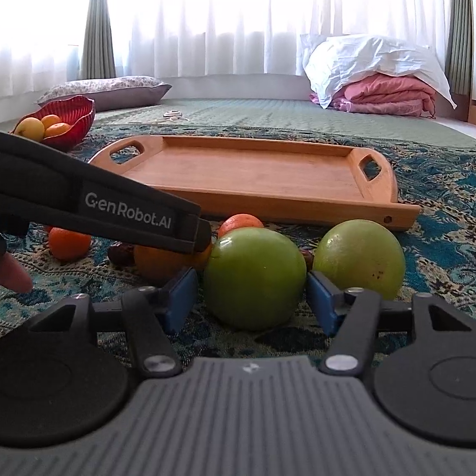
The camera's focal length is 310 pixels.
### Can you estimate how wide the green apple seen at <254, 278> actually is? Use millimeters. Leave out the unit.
46

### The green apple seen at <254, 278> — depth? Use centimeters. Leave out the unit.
13.2

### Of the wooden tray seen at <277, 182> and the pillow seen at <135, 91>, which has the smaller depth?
wooden tray

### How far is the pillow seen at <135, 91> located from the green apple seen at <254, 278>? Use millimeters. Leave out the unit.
1461

